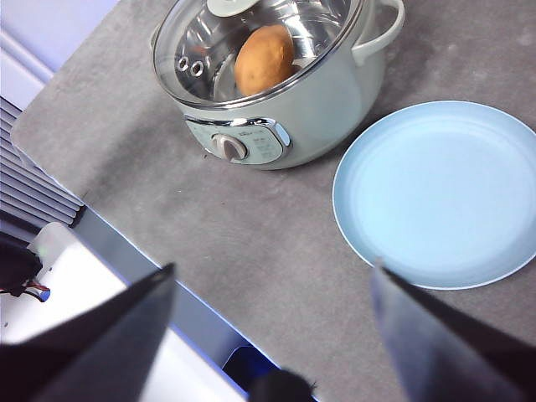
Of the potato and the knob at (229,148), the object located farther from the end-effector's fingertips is the potato.
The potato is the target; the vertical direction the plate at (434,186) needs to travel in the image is up.
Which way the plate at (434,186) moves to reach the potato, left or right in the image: left.
